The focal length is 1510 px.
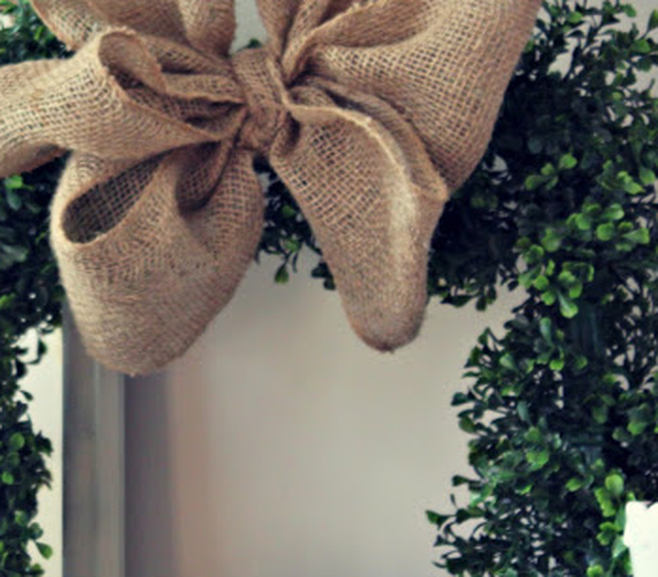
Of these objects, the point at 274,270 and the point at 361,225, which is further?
the point at 274,270

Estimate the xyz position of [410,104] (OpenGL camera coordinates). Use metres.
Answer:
(0.05, 0.12, -1.00)

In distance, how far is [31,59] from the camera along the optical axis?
1061mm

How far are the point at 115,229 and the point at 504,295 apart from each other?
0.37 metres

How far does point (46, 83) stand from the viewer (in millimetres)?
942

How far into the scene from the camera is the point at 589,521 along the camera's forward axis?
40.3 inches

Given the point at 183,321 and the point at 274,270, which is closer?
the point at 183,321

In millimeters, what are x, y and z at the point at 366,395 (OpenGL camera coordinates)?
(30, -84, -1182)

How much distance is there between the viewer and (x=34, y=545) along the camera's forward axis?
110 centimetres

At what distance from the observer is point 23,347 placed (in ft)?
3.70

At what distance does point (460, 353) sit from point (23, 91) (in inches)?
16.2

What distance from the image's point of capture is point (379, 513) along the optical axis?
1.17 meters

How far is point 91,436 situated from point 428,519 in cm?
27

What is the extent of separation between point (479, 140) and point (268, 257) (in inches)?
10.3

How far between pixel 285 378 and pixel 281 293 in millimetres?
67

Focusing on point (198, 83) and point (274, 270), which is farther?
point (274, 270)

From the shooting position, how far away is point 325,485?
3.84 feet

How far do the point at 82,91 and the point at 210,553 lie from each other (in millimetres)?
410

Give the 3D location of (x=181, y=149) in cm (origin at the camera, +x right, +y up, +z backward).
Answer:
(-10, 9, -101)

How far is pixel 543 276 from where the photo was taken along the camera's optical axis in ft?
3.37

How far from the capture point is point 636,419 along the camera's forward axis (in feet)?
3.31
